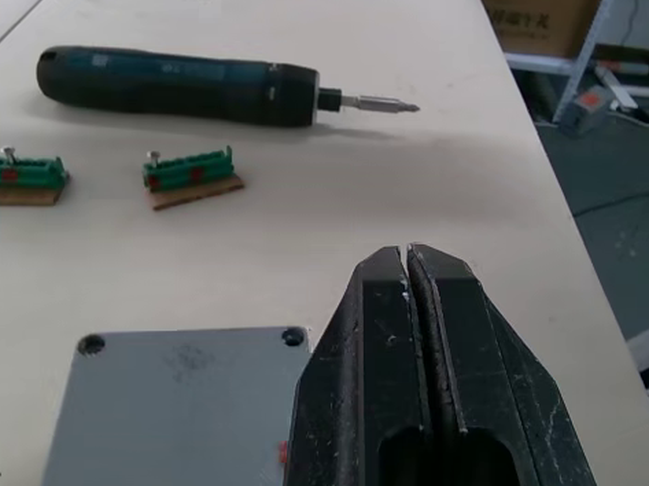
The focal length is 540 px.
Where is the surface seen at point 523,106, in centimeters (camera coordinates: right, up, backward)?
(15.2, 10.4, -39.9)

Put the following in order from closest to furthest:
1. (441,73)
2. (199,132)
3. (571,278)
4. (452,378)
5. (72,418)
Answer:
1. (452,378)
2. (72,418)
3. (571,278)
4. (199,132)
5. (441,73)

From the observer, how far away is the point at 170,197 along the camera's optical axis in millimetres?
291

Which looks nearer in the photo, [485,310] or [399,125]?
[485,310]

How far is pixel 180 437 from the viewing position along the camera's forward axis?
0.152 m

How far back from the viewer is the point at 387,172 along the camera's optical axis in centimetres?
32.8

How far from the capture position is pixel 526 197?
325 millimetres

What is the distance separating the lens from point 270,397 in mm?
161

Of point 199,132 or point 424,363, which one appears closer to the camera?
point 424,363

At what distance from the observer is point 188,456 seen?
149 millimetres

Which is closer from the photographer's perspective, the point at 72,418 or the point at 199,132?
the point at 72,418

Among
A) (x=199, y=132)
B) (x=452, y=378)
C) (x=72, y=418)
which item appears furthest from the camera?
(x=199, y=132)

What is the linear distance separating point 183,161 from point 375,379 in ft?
0.829

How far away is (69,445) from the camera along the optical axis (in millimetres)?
150

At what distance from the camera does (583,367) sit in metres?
0.242

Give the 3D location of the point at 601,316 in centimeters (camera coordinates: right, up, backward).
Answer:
(14.0, -3.7, -26.5)

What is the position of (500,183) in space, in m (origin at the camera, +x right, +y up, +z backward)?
(0.111, 0.038, -0.332)

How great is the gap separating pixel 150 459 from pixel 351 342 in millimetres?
102

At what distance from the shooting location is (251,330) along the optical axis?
177 millimetres

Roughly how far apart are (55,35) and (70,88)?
118 millimetres

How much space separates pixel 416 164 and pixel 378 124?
0.046 meters

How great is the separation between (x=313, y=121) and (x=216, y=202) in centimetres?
8.8

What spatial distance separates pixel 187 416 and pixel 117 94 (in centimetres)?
23.2
